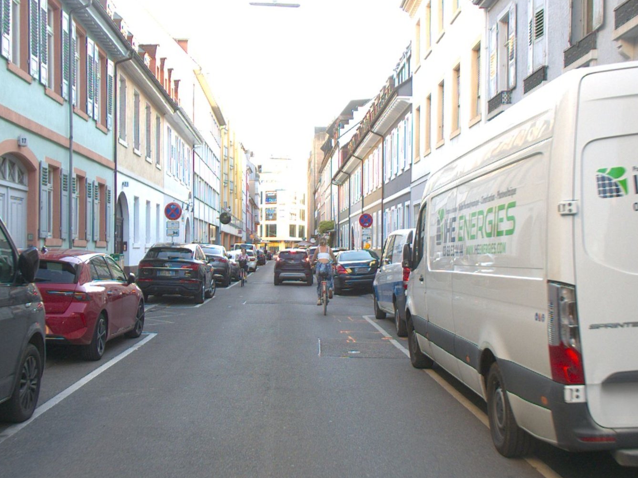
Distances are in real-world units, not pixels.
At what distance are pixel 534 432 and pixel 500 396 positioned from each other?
637 mm

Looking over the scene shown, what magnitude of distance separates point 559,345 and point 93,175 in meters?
20.7

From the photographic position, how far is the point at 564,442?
468 cm

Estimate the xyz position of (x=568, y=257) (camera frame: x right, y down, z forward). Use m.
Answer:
(1.44, 0.10, 4.46)

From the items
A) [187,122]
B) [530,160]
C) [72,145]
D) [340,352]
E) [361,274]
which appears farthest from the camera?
[187,122]

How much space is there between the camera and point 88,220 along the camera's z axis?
74.7ft

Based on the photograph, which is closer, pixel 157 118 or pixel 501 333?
pixel 501 333

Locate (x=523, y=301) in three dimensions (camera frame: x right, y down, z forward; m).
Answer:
(1.39, 0.40, 5.26)

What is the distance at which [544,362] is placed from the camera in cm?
482

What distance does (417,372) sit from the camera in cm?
976

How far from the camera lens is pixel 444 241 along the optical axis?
309 inches

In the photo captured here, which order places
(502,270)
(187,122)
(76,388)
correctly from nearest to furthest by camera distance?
(502,270) < (76,388) < (187,122)

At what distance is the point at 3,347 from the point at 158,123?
31503 mm

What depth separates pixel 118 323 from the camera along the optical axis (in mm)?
11305

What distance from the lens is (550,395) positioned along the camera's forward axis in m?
4.71

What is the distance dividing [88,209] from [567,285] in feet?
66.2

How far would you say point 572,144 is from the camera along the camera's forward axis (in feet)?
14.9

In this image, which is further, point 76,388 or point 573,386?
point 76,388

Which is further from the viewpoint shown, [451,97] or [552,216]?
[451,97]

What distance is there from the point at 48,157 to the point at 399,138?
2242 cm

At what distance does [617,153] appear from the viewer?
14.8ft

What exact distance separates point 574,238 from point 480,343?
2.25 meters

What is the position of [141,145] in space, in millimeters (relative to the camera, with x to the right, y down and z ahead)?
(-7288, -3655, 31482)
